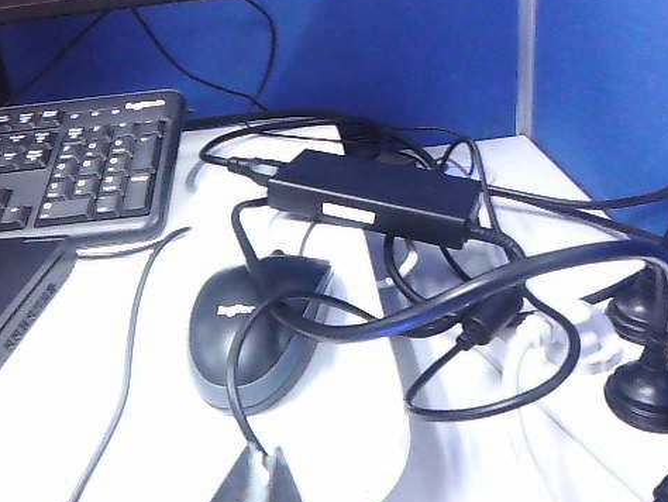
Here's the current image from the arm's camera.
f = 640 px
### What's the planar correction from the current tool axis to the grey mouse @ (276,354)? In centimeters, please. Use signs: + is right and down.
(-1.2, 10.9)

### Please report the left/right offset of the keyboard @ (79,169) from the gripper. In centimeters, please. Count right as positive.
-16.9

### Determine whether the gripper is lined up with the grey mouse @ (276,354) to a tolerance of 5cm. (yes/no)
No.

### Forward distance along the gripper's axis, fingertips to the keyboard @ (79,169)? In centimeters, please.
33.4

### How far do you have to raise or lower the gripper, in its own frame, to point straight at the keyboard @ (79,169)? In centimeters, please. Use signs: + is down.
13.5

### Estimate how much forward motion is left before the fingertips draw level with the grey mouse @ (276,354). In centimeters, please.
13.0

